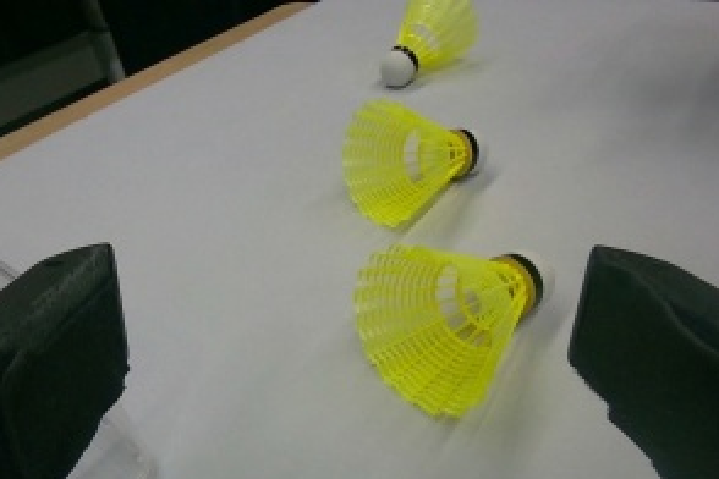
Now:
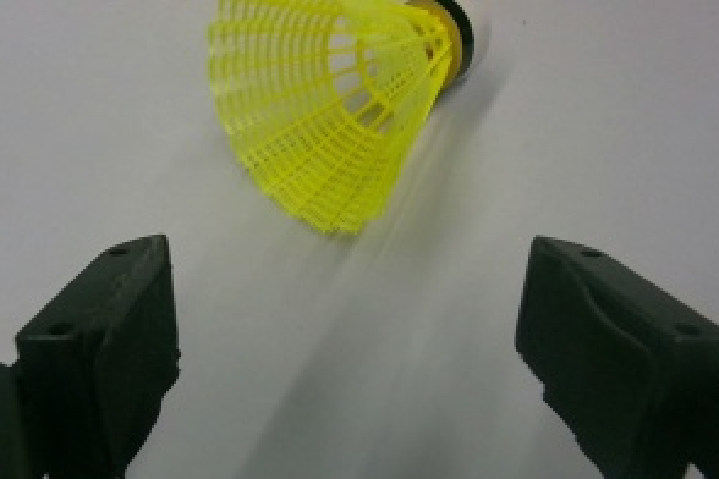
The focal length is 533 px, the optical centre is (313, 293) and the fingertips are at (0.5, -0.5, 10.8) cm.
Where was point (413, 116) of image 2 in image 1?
[500, 334]
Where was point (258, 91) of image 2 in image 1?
[385, 311]
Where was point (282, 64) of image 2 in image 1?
[404, 294]
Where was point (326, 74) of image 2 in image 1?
[434, 302]
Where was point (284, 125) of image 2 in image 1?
[402, 335]
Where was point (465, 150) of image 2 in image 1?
[540, 362]
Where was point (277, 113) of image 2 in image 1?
[397, 326]
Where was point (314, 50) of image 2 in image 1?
[426, 285]
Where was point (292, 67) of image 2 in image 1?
[410, 296]
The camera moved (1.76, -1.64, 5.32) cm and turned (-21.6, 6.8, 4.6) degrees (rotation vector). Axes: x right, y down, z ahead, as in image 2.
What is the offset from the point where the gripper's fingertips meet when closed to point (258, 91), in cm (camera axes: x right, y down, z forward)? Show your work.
Match in image 1: (385, 311)
Lens distortion: small
With the camera's turn undone = (385, 311) rotated by (21.6, -6.8, -4.6) degrees = (316, 100)
Disparity in x = 316 - 258 = 58 px
Pixels from centre = 316 - 313 = 3 px
Depth = (focal length × move right - pixels from centre × move ahead) / disparity = (533 × 1.76 - 3 × 5.32) / 58 = (938.08 - 15.96) / 58 = 922.12 / 58 = 15.9 cm
Right of the camera = (x - centre x) × depth / focal length = (258 - 313) × 15.9 / 533 = -1.6 cm
Down from the camera = (y - centre y) × depth / focal length = (91 - 293) × 15.9 / 533 = -6.0 cm
Offset = (right, down, depth) - fingertips = (-1.6, -6.0, 15.9) - (0.5, -0.5, 10.8) = (-2.1, -5.5, 5.1) cm
Would closing now pinch that exact spot? no
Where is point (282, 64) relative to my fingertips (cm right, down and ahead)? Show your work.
Match in image 1: (404, 294)
Lens distortion: small
With the camera's turn undone = (404, 294) rotated by (21.6, -6.8, -4.6) degrees = (335, 79)
Disparity in x = 335 - 282 = 53 px
Pixels from centre = 335 - 313 = 22 px
Depth = (focal length × move right - pixels from centre × move ahead) / disparity = (533 × 1.76 - 22 × 5.32) / 53 = (938.08 - 117.04) / 53 = 821.04 / 53 = 15.5 cm
Right of the camera = (x - centre x) × depth / focal length = (282 - 313) × 15.5 / 533 = -0.9 cm
Down from the camera = (y - centre y) × depth / focal length = (64 - 293) × 15.5 / 533 = -6.7 cm
Offset = (right, down, depth) - fingertips = (-0.9, -6.7, 15.5) - (0.5, -0.5, 10.8) = (-1.4, -6.2, 4.7) cm
Would closing now pinch that exact spot? no
